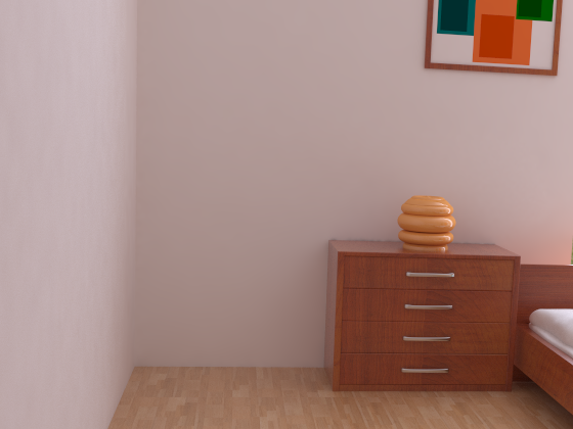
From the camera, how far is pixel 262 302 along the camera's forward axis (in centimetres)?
430

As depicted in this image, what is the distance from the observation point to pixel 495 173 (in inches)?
169

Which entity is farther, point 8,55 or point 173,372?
point 173,372

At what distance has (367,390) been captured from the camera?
3.95 meters

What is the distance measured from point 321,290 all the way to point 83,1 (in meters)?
1.99

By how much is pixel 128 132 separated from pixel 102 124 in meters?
0.73

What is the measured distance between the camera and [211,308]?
4291mm

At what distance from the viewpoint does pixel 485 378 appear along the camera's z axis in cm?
397

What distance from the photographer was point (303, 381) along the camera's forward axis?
409 centimetres

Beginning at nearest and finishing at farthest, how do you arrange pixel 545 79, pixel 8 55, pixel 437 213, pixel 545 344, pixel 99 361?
pixel 8 55, pixel 99 361, pixel 545 344, pixel 437 213, pixel 545 79

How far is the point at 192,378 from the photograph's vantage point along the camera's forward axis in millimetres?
4108

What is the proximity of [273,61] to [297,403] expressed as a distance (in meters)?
1.55

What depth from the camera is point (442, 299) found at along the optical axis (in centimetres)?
393

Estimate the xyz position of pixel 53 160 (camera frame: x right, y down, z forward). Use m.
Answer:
(-0.58, -0.13, 2.35)

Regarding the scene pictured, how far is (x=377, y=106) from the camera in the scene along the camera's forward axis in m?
4.24

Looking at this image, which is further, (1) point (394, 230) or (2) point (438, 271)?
(1) point (394, 230)

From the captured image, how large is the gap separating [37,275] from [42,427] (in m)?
0.38

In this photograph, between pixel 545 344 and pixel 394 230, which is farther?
pixel 394 230

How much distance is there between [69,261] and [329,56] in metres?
2.01

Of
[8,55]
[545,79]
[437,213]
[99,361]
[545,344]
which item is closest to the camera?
[8,55]

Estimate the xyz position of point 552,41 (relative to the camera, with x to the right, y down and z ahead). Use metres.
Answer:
(1.26, -0.82, 4.25)

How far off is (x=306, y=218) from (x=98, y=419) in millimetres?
1492

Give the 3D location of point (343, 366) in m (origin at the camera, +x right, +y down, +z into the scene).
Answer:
(0.25, 0.66, 3.93)
